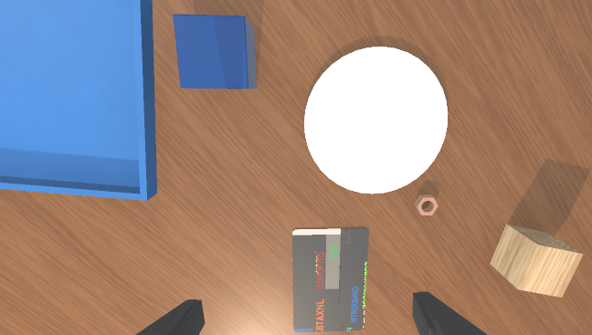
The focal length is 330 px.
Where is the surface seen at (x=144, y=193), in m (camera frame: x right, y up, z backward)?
(-0.091, -0.016, -0.208)

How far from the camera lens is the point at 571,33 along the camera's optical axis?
196 millimetres

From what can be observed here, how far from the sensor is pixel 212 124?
212 millimetres

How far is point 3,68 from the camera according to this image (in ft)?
0.669

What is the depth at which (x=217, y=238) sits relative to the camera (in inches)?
9.07

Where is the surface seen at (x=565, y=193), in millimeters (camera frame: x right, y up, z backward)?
(193, -19, -220)

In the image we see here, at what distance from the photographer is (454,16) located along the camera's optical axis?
0.642 feet

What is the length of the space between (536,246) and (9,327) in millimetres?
365

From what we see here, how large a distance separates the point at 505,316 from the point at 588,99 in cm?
17.0

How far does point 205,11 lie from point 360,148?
121 mm

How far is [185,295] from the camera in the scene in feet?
0.790

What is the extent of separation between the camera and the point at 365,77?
20.1 centimetres

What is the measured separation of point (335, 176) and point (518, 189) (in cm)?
13.1

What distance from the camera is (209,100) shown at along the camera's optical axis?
0.209 meters
